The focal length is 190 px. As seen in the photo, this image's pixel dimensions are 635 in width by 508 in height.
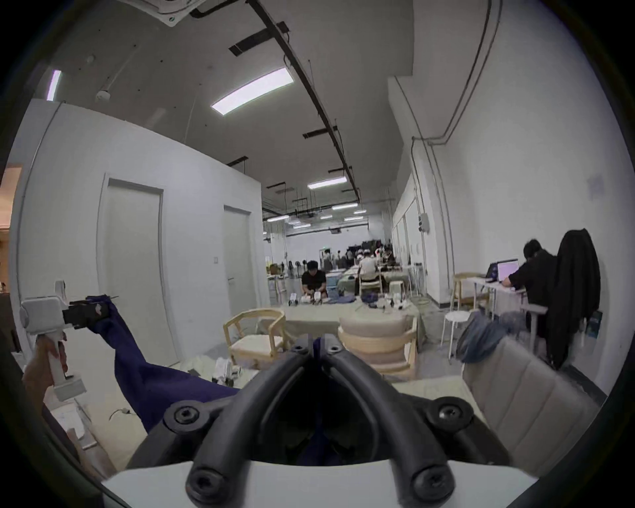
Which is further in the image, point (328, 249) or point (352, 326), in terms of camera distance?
point (328, 249)

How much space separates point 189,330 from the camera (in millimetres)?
2042

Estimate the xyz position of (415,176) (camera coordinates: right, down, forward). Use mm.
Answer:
(2248, -1793, 3717)

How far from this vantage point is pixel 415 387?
2.521 feet

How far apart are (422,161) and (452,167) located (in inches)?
25.10

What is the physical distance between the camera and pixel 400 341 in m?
0.987

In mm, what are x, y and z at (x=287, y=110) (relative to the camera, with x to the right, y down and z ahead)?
(-835, -3988, 4191)

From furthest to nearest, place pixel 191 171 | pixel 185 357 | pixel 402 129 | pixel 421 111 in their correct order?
pixel 402 129 → pixel 421 111 → pixel 191 171 → pixel 185 357

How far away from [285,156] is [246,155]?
1.522 m

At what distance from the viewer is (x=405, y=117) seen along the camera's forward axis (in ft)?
10.515

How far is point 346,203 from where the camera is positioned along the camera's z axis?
759.9cm

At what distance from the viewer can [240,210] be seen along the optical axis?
11.432ft

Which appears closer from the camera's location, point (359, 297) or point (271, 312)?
point (271, 312)

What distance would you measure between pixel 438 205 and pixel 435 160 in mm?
944

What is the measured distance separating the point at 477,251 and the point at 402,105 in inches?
138.73

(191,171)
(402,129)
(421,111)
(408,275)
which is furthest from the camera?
(408,275)

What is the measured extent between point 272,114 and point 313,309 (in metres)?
5.124

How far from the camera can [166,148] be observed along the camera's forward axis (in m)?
1.754

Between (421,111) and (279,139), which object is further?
(279,139)

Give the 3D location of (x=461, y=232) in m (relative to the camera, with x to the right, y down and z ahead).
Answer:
(2.690, -0.415, 2.852)

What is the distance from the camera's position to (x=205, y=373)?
1033 millimetres

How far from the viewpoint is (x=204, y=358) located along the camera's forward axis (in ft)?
4.153

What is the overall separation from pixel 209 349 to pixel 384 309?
8.487 feet
